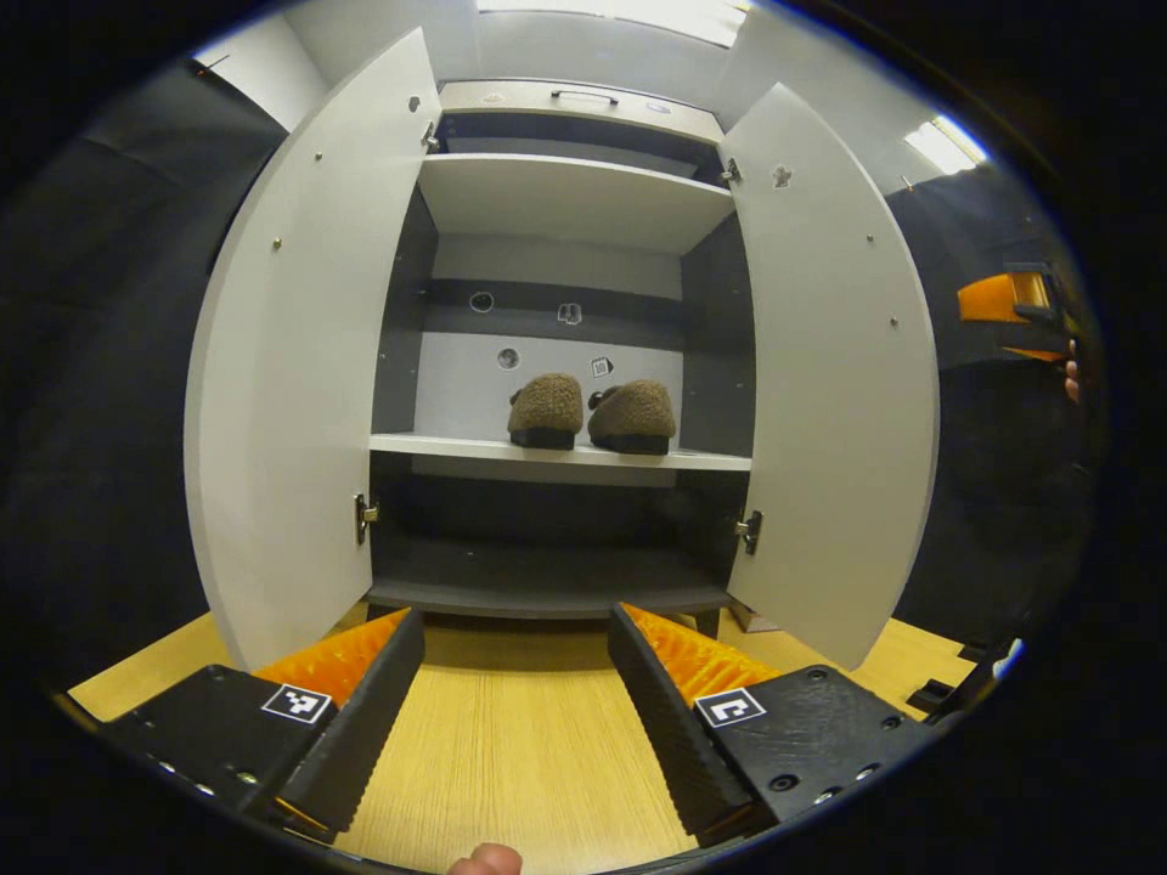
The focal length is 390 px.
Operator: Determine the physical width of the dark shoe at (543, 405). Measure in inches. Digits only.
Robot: 3.0
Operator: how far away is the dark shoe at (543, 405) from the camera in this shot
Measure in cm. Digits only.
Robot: 39.7
